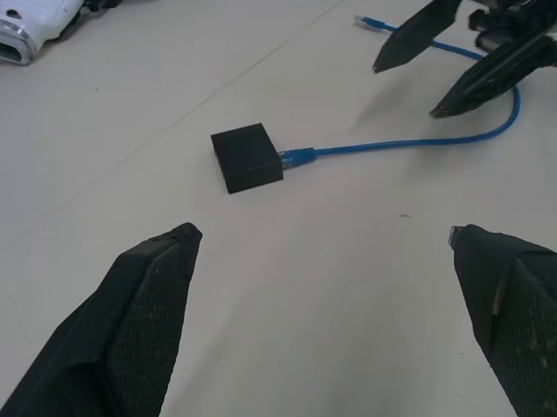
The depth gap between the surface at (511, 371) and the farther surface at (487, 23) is 0.21 m.
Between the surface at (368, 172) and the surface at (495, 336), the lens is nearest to the surface at (495, 336).
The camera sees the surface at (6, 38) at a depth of 0.47 m.
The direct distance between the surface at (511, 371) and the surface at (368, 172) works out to 0.23 m.
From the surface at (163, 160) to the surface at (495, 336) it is 0.30 m.
